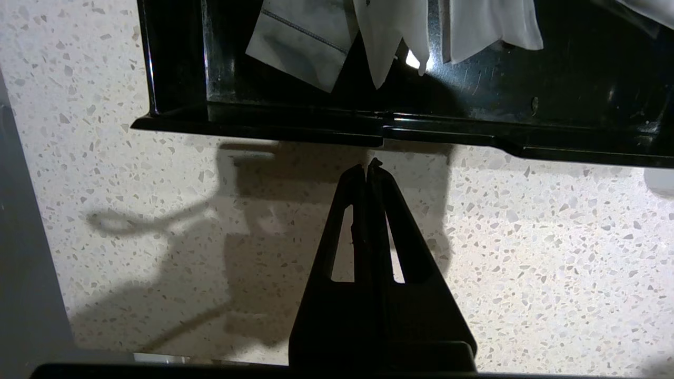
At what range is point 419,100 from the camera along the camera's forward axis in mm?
152

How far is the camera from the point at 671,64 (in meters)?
0.143

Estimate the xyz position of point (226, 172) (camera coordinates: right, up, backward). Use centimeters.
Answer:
(-5.9, 1.1, -17.9)

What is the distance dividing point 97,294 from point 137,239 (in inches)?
2.06

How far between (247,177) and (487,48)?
129mm

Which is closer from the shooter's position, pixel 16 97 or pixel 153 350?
pixel 16 97

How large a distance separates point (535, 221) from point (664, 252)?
7.2 centimetres

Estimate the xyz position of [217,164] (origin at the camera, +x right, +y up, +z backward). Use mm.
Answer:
(-63, 15, -177)

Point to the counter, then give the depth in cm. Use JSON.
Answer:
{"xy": [527, 237], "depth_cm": 18.3}

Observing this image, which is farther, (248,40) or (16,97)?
(16,97)

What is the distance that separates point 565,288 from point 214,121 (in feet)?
0.664

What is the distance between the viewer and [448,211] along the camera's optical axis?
18.0 cm

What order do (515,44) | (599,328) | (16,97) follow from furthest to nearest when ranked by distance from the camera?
(599,328) → (16,97) → (515,44)

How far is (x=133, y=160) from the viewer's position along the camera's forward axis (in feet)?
0.587

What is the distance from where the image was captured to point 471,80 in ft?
0.490

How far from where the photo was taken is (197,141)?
17.4 cm

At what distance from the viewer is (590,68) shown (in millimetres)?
146

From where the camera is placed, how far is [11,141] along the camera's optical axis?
0.584ft
